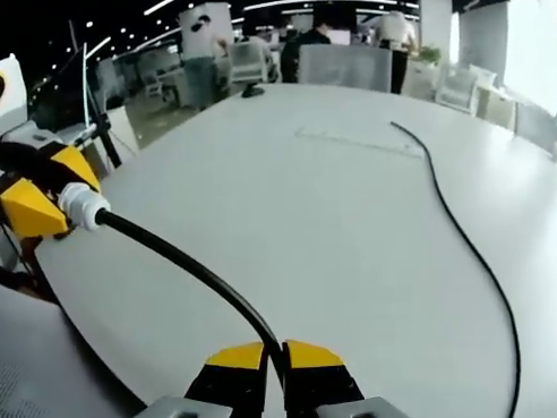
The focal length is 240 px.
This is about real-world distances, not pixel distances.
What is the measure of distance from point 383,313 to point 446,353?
0.09m

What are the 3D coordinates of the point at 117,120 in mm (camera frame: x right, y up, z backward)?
(-1279, 743, -1518)

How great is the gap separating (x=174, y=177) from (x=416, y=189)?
46.2 centimetres

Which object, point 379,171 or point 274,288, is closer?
point 274,288

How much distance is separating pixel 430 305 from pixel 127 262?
402mm

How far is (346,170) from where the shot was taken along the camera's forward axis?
0.42 meters

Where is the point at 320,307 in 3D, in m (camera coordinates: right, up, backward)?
(0.045, -0.100, -0.229)

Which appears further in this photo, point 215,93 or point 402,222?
point 215,93

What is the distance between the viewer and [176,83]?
3.55 meters

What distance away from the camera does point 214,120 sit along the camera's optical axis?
0.72 m

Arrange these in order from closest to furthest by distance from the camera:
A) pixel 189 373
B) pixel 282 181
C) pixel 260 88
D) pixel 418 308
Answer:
pixel 189 373 < pixel 418 308 < pixel 282 181 < pixel 260 88

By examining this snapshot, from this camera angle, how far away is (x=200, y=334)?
0.21 meters

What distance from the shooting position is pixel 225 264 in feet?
0.93

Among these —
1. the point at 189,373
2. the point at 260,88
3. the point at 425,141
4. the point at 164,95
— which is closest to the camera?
the point at 189,373

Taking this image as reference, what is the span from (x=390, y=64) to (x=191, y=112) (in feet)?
10.79

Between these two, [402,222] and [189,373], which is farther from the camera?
[402,222]

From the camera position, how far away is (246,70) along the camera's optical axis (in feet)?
8.44

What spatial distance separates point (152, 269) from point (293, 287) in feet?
0.62

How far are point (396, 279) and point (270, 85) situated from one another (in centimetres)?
109.7

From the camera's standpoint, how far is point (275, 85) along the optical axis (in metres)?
1.06

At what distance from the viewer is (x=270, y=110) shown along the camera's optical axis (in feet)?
2.42

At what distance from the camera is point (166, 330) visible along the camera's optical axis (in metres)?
0.22

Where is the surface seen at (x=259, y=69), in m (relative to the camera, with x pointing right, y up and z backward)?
(-0.203, 1.678, -2.526)
